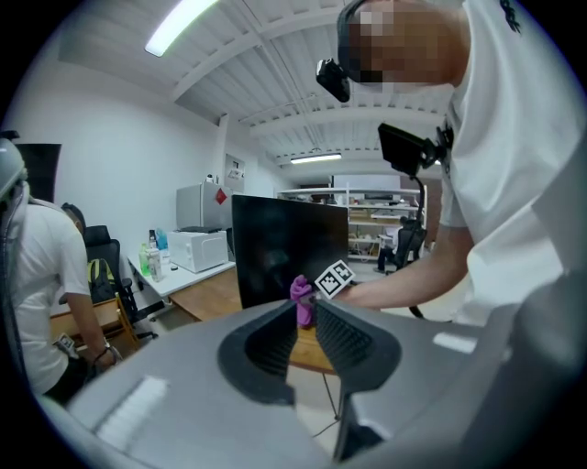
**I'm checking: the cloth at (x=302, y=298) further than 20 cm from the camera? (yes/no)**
yes

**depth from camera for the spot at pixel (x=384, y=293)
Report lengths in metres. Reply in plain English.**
The spot at pixel (x=384, y=293) lies at roughly 0.324 m from the camera.

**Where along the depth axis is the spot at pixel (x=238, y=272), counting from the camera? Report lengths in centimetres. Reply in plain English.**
The z-distance from the camera to the spot at pixel (x=238, y=272) is 32.3 cm.

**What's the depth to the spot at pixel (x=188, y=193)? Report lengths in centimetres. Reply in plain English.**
The camera sees the spot at pixel (x=188, y=193) at a depth of 125.2 cm.

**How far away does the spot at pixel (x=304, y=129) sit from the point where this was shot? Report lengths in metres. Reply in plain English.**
The estimated depth of the spot at pixel (x=304, y=129) from the camera is 2.252 m.

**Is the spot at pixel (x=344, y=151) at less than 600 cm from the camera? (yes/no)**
yes

